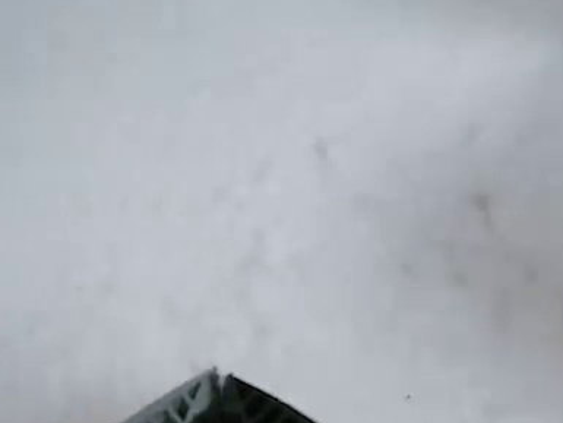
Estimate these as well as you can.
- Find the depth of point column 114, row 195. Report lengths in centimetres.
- Maybe 24.8 cm.
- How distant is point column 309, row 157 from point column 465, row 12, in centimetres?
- It's about 8.7 cm.
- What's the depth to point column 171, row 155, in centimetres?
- Close to 25.3 cm.
